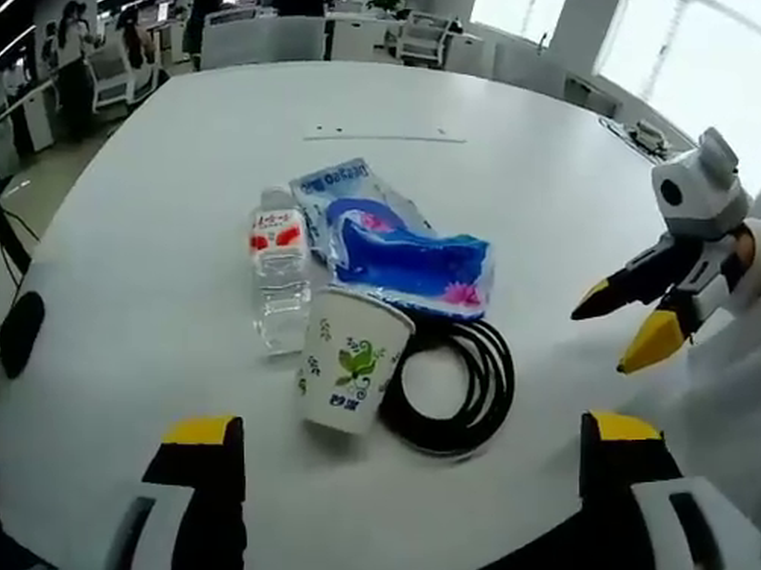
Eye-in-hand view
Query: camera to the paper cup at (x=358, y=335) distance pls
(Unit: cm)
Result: That's 18.5 cm.
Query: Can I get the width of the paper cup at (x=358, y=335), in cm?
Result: 5.7 cm
